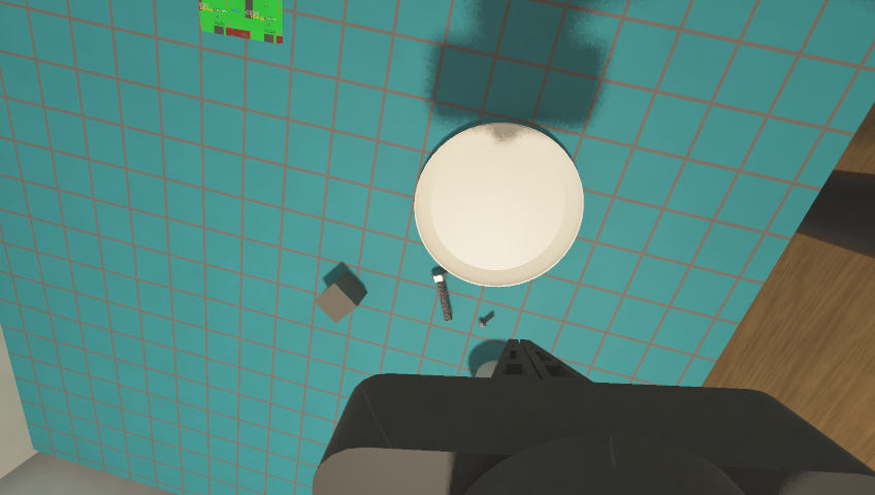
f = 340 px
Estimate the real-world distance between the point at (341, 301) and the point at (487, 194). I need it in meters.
0.196

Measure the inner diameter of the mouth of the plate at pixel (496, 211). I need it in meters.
0.165

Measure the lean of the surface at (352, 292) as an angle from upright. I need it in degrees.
1

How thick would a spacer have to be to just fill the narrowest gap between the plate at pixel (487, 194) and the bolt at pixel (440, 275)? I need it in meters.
0.006

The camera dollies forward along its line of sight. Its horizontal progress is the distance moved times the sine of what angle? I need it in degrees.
20

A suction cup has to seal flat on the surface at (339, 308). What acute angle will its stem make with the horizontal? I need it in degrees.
90

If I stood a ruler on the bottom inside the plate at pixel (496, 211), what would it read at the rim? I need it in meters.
0.010

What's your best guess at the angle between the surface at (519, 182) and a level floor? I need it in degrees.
0

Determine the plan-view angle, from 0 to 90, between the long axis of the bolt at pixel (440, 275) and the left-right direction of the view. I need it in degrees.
78

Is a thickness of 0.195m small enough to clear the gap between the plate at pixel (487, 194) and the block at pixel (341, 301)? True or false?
false

